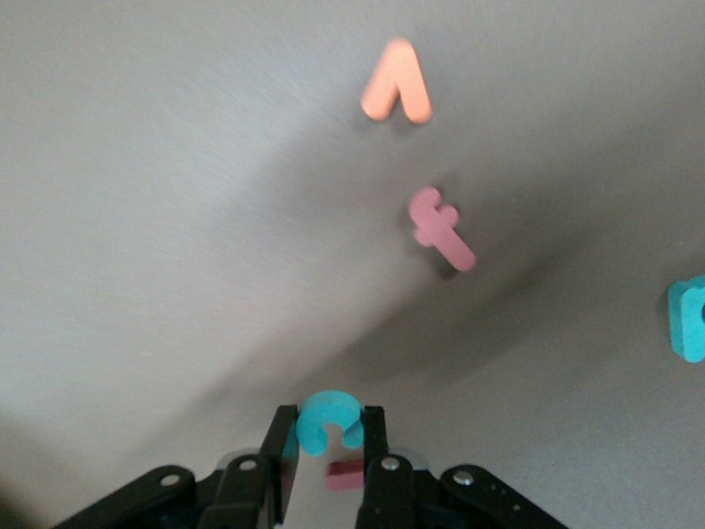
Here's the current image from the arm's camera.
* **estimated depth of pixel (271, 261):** 16 cm.
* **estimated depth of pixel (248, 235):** 16 cm.
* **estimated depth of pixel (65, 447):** 18 cm.
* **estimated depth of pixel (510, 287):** 17 cm.
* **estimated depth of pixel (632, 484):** 19 cm.
